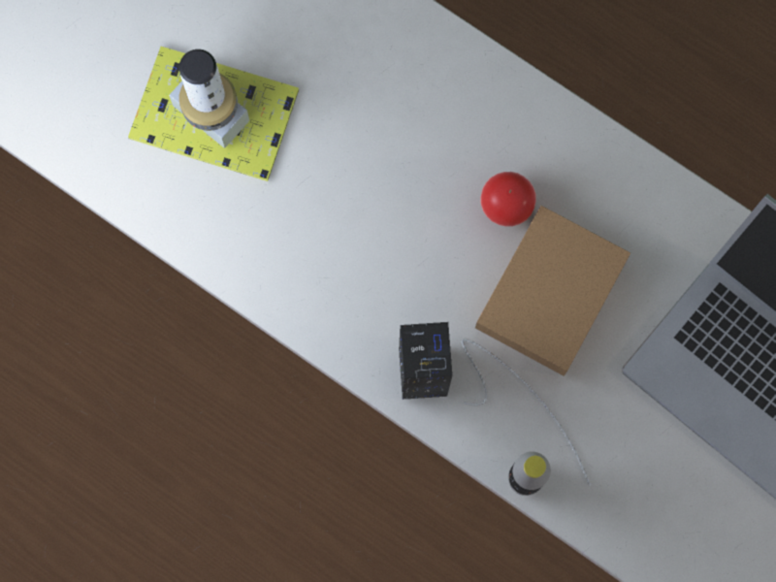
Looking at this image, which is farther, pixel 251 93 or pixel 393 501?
pixel 393 501

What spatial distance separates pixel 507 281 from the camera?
100.67 inches

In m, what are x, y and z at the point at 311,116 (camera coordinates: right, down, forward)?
(-0.117, -0.267, 2.660)

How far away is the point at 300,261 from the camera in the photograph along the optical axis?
261.4 centimetres

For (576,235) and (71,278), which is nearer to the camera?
(576,235)

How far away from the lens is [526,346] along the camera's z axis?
8.324 ft

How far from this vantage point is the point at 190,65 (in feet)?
7.975

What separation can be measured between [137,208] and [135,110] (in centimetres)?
15.5

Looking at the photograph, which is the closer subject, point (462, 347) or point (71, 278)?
point (462, 347)

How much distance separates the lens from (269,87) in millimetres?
2658

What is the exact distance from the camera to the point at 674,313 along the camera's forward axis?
2587 mm

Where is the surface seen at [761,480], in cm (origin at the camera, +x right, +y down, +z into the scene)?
(54.7, 27.8, 253.6)

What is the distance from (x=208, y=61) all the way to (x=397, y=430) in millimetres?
1097

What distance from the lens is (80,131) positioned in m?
2.654

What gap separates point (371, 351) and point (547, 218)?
12.95 inches

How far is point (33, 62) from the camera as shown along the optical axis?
267.7 cm

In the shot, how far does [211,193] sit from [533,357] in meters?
0.546
